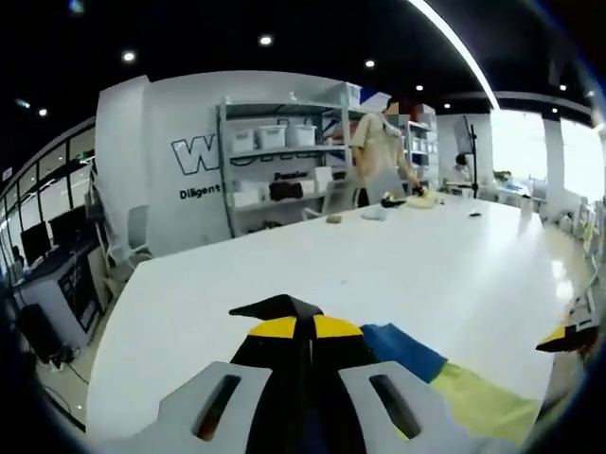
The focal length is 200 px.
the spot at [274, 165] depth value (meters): 2.60
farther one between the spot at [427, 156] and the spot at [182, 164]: spot at [427, 156]
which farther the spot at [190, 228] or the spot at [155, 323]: spot at [190, 228]
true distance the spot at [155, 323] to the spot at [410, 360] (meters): 0.56
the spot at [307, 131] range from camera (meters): 2.08
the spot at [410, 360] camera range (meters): 0.24
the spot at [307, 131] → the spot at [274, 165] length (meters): 0.73
